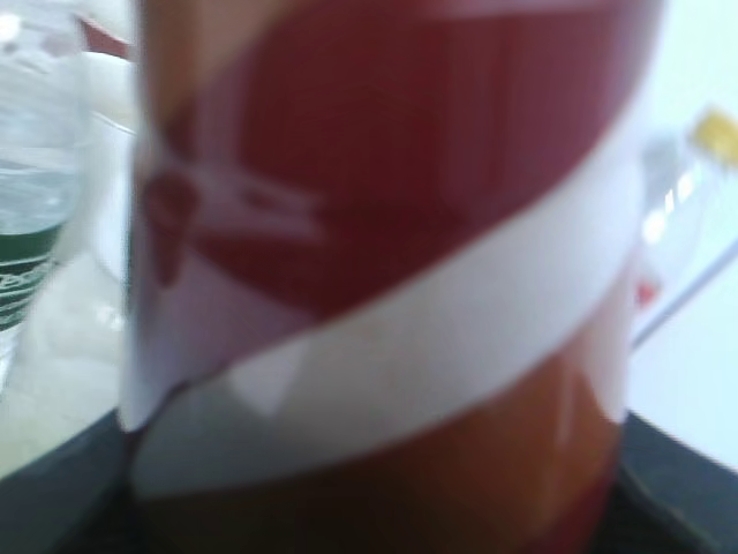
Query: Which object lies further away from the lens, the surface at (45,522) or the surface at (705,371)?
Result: surface at (705,371)
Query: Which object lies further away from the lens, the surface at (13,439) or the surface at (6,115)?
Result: surface at (6,115)
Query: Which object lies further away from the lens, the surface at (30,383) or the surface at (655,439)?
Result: surface at (30,383)
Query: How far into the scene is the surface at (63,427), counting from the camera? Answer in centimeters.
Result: 14.2
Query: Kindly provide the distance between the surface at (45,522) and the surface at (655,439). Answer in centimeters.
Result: 7.7
